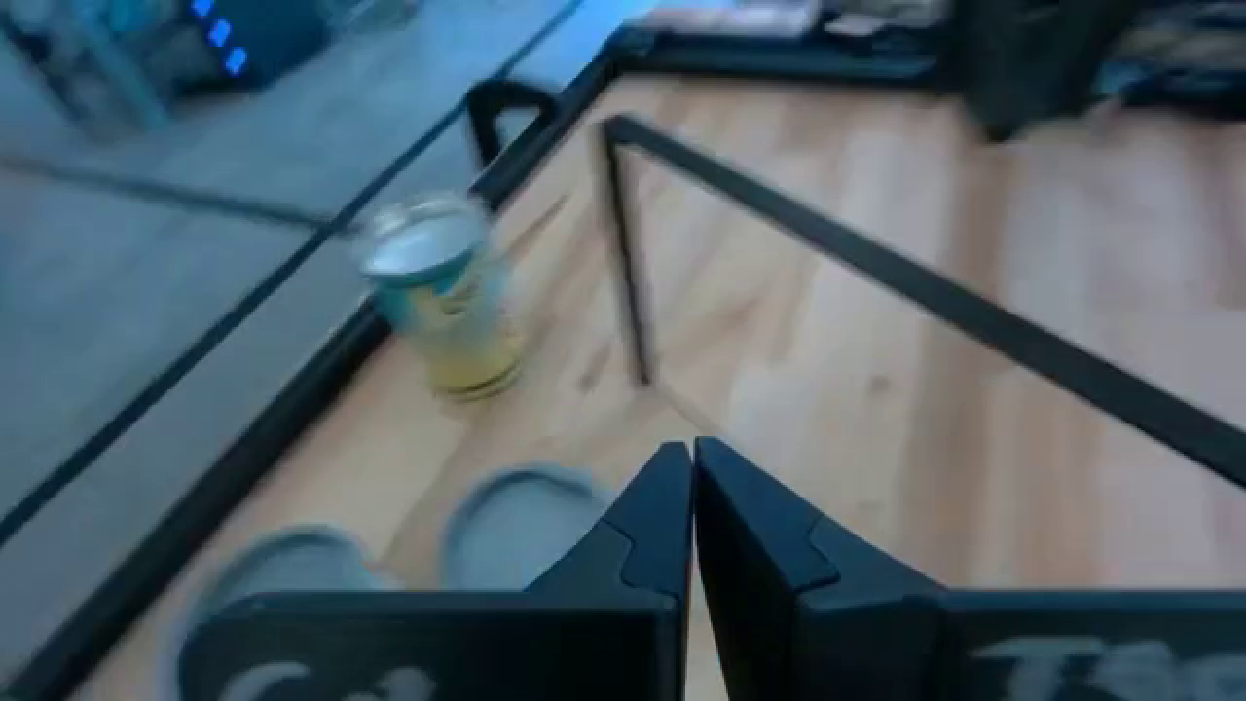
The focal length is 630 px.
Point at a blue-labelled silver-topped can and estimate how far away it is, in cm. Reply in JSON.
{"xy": [431, 263], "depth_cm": 30.5}
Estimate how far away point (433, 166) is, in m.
2.23
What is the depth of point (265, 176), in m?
2.36
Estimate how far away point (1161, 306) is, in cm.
35.1
